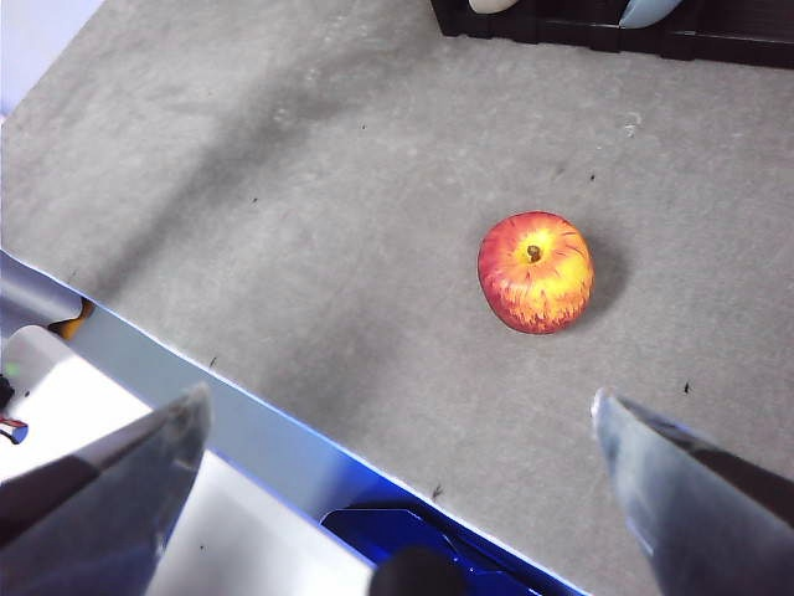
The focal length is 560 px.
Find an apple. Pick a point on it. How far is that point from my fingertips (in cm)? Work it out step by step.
Where the fingertips would meet: at (406, 404), depth: about 13.4 cm
Apple: at (534, 263), depth: about 33.1 cm
Ahead = object depth - fingertip depth = 33.1 - 13.4 = 19.7 cm
Right of the fingertips: about 7.5 cm
Down from the fingertips: about -4.5 cm
Total distance = sqrt(ahead^2 + right^2 + down^2) = sqrt(19.7^2 + 7.5^2 + (-4.5)^2) = 21.6 cm
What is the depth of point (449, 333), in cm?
39.9
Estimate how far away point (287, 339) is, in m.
0.443
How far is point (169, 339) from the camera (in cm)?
48.5
